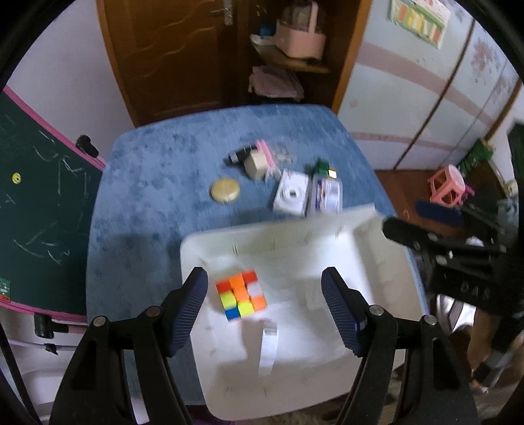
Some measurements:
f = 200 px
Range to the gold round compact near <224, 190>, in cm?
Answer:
35.3 centimeters
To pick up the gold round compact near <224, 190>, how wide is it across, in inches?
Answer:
2.2 inches
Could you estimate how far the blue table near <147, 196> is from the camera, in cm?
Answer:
35.5 centimeters
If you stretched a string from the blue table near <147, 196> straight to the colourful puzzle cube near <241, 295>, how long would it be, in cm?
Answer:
27.4 centimeters
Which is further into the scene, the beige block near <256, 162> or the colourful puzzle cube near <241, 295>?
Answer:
the beige block
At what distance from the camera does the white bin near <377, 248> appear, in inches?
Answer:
12.0 inches
